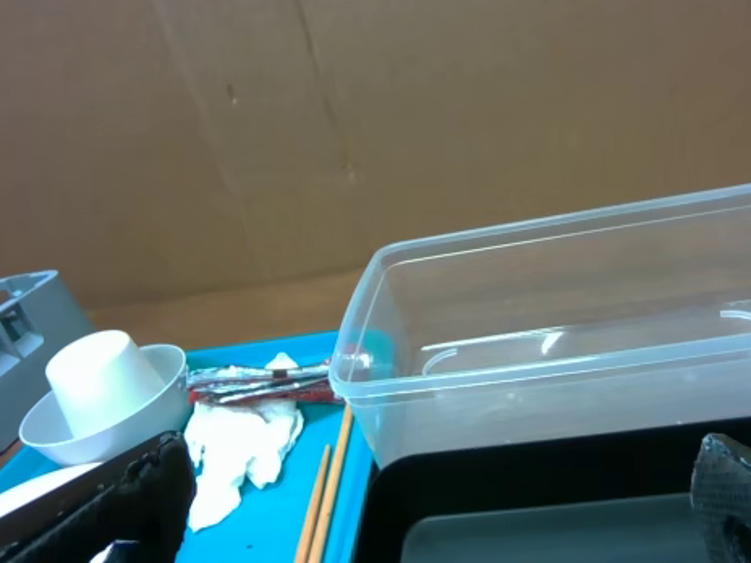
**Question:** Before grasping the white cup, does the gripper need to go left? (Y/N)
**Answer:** Y

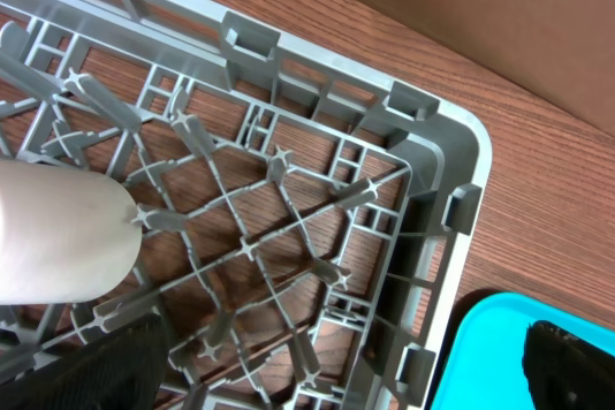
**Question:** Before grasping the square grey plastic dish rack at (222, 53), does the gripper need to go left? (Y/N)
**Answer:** Y

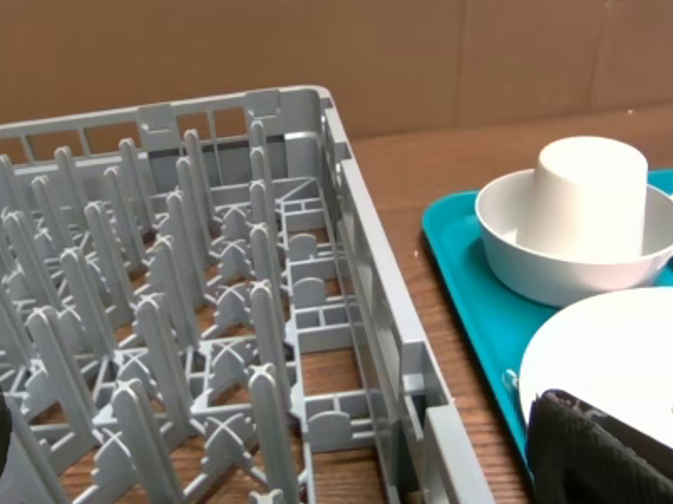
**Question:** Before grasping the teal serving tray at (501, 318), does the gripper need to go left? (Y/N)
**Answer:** N

